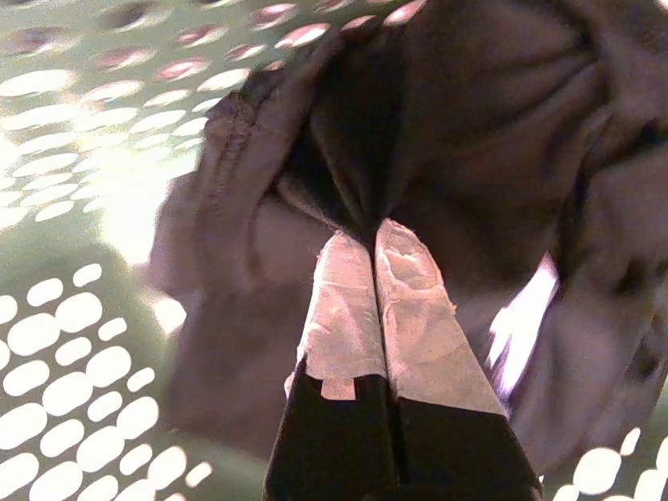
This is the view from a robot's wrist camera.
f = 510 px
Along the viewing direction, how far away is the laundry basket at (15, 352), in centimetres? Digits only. 26.2
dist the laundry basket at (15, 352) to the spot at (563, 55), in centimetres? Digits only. 29.0
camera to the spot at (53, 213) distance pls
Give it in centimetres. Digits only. 26.2
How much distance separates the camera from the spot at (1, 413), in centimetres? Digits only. 25.0
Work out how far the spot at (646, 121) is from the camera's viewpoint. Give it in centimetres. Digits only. 19.9
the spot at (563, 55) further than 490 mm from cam nope
